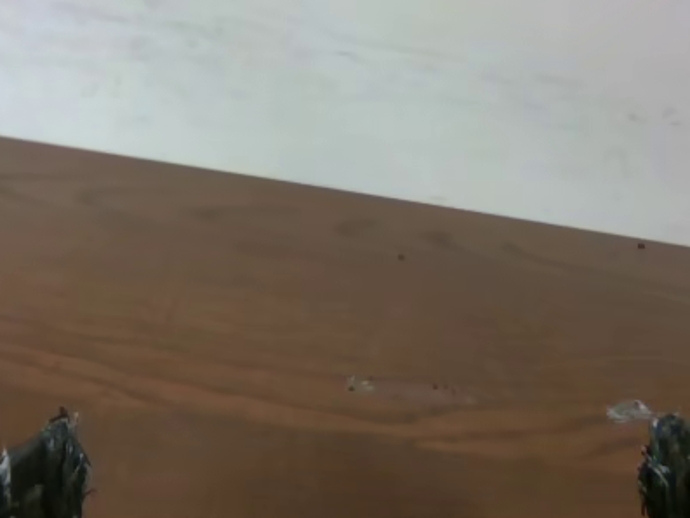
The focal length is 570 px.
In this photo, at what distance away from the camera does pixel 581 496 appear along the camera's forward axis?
0.993 feet

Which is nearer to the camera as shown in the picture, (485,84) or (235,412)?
(235,412)

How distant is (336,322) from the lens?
0.41 metres

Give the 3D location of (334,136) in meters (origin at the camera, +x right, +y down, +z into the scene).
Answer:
(-0.010, -0.125, 0.578)

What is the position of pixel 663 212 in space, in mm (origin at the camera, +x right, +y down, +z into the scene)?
(344, -50, 604)

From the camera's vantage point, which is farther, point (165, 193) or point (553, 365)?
point (165, 193)

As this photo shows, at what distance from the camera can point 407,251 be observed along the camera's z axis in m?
0.51

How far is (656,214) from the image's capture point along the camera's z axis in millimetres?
606

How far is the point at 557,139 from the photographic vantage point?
569 millimetres

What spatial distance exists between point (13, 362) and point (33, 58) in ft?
1.18

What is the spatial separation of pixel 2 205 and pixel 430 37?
404 mm

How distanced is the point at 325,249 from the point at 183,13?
26.0 centimetres

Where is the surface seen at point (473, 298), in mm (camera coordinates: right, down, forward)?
(106, 32, 463)

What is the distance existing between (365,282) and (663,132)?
35.2cm

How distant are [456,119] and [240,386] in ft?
1.18

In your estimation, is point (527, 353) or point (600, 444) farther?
point (527, 353)

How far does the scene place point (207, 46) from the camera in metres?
0.54

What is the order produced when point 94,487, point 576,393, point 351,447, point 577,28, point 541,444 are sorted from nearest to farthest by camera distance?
1. point 94,487
2. point 351,447
3. point 541,444
4. point 576,393
5. point 577,28

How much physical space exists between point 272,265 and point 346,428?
17.6 centimetres

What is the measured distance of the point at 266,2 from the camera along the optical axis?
520 millimetres

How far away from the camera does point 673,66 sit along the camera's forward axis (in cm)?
53.2

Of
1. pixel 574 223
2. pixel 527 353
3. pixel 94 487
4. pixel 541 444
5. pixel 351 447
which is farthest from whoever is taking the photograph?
pixel 574 223

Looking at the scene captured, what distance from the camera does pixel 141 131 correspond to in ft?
1.92
